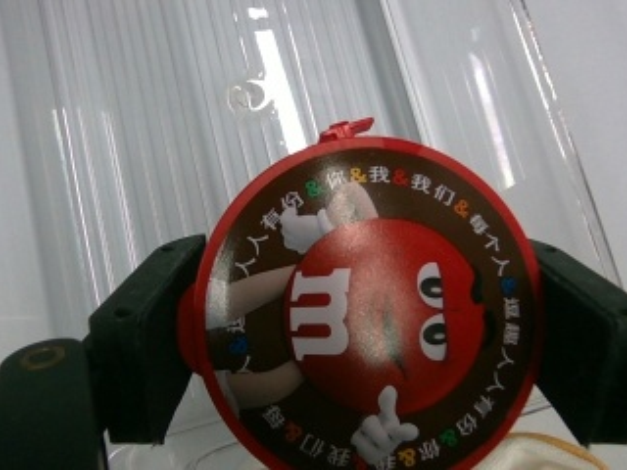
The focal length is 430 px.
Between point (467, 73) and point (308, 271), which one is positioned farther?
point (467, 73)

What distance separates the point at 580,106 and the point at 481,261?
17.8 cm

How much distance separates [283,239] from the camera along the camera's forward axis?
0.075m

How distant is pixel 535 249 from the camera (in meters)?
0.088

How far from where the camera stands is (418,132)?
0.194 m

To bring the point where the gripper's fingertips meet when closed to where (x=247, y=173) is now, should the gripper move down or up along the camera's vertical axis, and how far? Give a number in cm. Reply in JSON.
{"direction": "up", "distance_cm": 3.3}

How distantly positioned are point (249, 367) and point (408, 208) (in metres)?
0.040

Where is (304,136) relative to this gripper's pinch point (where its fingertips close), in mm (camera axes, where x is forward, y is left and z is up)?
(74, 14, 50)

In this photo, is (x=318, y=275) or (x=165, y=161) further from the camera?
(x=165, y=161)

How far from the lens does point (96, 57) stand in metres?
0.181

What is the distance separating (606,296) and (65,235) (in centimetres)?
17.7

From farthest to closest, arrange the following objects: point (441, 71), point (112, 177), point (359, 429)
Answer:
point (441, 71)
point (112, 177)
point (359, 429)

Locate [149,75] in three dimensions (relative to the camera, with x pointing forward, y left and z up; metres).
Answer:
(0.183, 0.070, 0.069)

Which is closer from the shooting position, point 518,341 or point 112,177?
point 518,341

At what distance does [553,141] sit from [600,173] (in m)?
0.027

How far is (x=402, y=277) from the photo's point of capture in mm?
76

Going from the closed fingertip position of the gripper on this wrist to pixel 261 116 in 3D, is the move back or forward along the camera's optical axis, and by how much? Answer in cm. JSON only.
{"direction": "forward", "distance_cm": 7.4}

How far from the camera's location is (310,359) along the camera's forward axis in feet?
0.243

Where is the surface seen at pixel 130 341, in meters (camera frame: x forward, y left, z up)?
(0.065, 0.028, -0.016)

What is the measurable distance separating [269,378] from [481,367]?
3.8 centimetres

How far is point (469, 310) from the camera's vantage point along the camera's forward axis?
0.252ft

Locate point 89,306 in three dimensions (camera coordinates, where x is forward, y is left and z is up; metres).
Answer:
(0.165, 0.087, -0.028)

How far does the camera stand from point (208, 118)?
18.3 cm

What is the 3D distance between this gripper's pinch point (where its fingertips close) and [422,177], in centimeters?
4.0

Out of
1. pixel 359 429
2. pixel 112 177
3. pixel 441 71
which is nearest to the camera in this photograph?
pixel 359 429

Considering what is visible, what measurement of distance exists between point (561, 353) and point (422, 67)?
0.159 m

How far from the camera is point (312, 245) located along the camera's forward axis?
7.5cm
